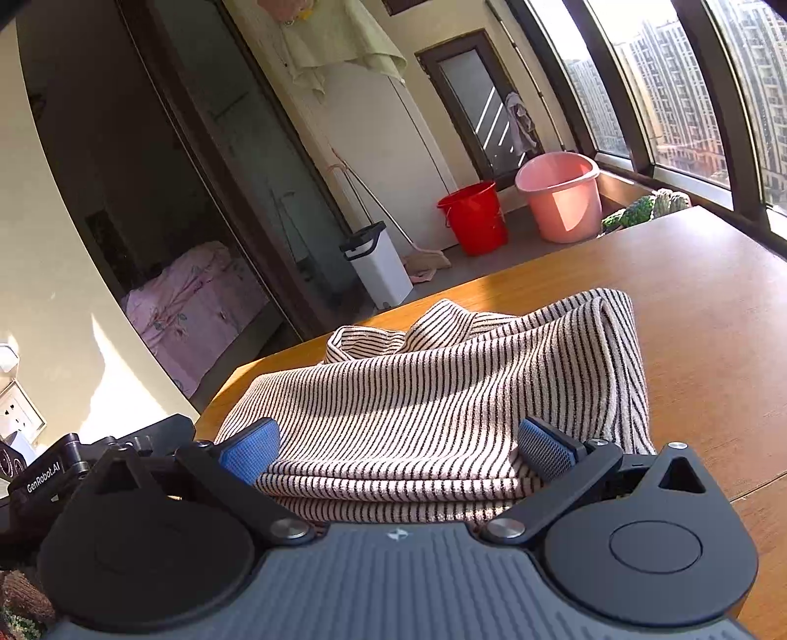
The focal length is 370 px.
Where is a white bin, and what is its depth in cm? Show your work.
Location: (370, 252)
Edges: (360, 279), (398, 255)
Span in the image = √((398 − 360)² + (279 − 255)²) = 45 px
True span ≈ 22.3 cm
Distance = focal length × true span ÷ span in the image = 370 × 22.3 ÷ 45 = 183.4 cm
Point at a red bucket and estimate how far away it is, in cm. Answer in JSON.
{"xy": [473, 214], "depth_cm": 174.1}
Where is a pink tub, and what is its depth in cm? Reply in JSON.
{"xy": [559, 187], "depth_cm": 134.6}
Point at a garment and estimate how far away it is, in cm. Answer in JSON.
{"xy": [340, 32], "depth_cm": 131.1}
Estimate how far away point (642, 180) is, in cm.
113.5
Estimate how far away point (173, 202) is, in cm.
150.8
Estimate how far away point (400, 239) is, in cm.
200.6
